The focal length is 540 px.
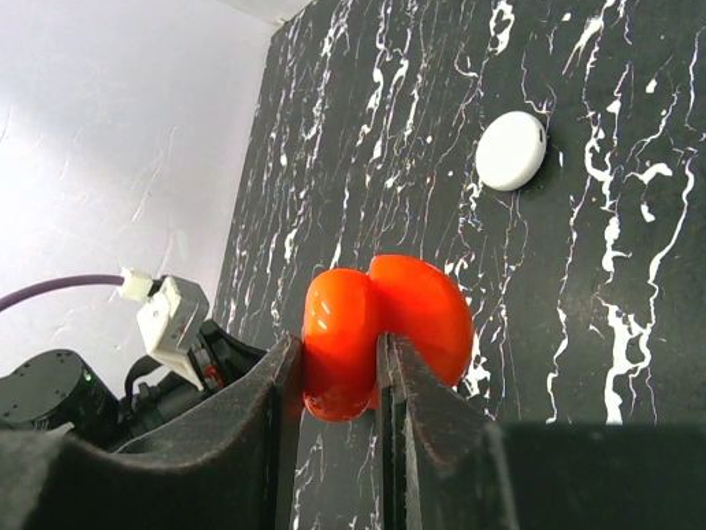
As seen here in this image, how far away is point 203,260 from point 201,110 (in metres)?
0.238

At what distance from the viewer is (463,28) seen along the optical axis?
43.0 cm

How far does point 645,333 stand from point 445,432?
21.1 centimetres

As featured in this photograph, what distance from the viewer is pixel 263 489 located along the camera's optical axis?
0.082 m

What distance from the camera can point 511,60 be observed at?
371mm

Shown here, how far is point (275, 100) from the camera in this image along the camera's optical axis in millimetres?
803

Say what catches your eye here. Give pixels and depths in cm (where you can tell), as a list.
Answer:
- flat round white disc [512,151]: 32.7 cm
- purple cable [12,300]

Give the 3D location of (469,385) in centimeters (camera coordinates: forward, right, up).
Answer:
(33.9, 7.5, -7.7)

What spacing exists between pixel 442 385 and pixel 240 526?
0.047 metres

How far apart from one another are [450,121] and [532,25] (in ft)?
0.290

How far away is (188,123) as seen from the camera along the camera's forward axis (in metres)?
0.858

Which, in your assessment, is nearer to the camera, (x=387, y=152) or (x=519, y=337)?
(x=519, y=337)

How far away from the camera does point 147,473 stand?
4.3 cm

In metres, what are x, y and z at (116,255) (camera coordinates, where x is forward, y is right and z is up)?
(0.816, -0.353, 0.014)

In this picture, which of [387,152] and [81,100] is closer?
[387,152]

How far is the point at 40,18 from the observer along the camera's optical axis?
2.493 ft

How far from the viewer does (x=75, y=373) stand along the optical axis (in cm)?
34.7

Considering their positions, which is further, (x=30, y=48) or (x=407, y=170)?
(x=30, y=48)
